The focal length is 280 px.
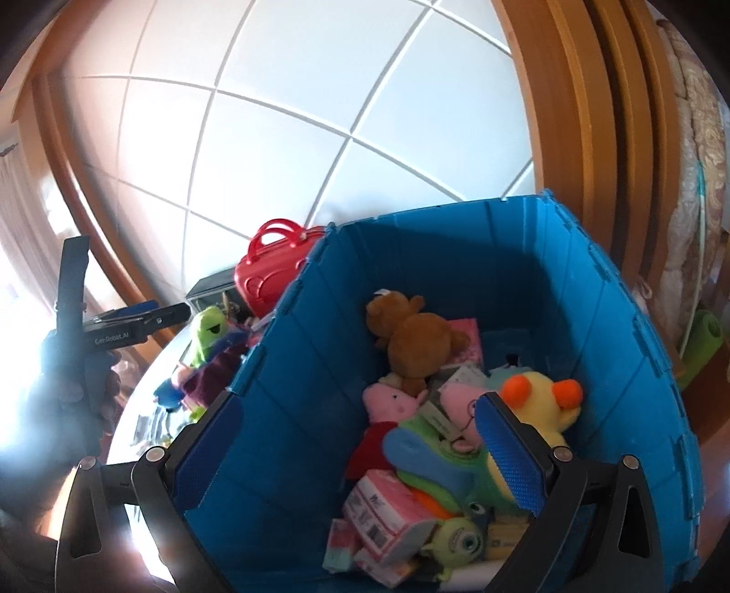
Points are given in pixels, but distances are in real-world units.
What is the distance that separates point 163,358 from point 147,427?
359mm

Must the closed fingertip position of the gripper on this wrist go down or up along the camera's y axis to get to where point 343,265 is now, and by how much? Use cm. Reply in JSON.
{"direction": "up", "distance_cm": 11.3}

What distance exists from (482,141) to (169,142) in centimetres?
92.6

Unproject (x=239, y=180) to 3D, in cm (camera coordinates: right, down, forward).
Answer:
(-35.7, -38.2, 71.6)

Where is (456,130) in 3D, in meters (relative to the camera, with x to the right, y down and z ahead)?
(0.240, -0.448, 0.572)

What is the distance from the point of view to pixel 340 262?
475mm

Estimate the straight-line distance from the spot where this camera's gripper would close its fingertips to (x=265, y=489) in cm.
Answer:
21.2

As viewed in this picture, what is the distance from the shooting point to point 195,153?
0.658 metres

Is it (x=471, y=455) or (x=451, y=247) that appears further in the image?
(x=451, y=247)

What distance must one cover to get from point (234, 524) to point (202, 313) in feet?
2.028

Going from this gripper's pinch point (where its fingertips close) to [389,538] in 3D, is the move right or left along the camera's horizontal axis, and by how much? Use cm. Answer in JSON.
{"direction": "right", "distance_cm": 3.2}

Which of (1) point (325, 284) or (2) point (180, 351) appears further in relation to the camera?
(2) point (180, 351)

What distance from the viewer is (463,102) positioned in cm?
51.8

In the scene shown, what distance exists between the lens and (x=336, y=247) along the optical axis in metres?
0.471

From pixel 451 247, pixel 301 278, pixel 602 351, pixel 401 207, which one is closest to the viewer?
pixel 602 351

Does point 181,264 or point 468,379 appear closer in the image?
point 468,379

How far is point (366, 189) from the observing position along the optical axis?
2.330ft

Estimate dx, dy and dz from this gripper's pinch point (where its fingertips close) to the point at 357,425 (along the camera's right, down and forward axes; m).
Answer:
(-0.007, 0.147, 0.295)

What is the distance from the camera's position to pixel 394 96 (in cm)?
53.6

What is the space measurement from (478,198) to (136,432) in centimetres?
128.9

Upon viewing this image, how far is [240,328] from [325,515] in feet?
1.816

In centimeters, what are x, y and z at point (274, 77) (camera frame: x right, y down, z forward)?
(-22.2, -59.8, 51.5)

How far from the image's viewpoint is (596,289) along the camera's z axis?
9.28 inches

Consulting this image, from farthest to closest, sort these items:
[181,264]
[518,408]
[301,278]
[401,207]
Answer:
[181,264]
[401,207]
[301,278]
[518,408]

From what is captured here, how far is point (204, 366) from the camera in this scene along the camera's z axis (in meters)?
0.617

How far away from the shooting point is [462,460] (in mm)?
306

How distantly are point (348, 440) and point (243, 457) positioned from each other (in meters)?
0.198
